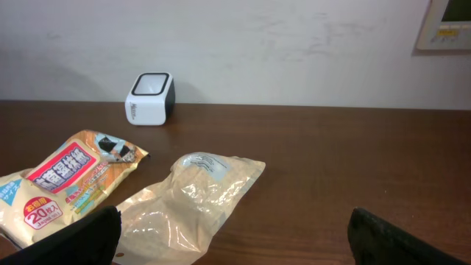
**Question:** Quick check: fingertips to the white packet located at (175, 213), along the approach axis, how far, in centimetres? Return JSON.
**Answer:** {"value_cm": 14.8}

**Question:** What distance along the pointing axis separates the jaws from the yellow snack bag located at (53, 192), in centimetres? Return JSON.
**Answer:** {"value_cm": 16.8}

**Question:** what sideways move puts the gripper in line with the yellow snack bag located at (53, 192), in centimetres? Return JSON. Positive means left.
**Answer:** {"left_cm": 23.0}

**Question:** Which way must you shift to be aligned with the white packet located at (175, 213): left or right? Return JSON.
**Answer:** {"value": "left"}

